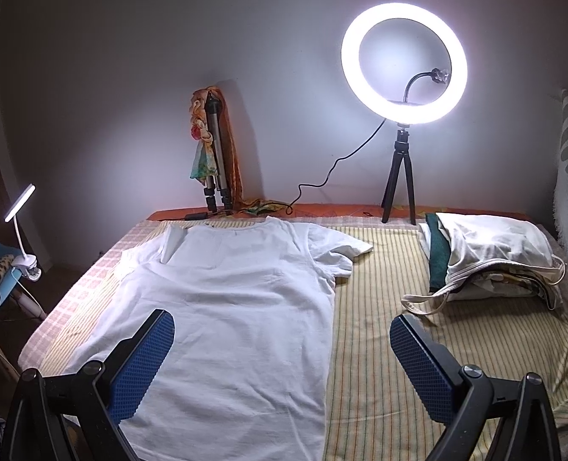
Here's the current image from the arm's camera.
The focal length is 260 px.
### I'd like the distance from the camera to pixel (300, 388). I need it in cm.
It's 24 cm away.

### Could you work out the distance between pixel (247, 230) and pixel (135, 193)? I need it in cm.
It comes to 47 cm.

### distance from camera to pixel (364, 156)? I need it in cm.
Around 56 cm.

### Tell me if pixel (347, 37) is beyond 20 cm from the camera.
yes

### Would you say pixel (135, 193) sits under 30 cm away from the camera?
no

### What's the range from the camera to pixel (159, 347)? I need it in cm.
9 cm from the camera.

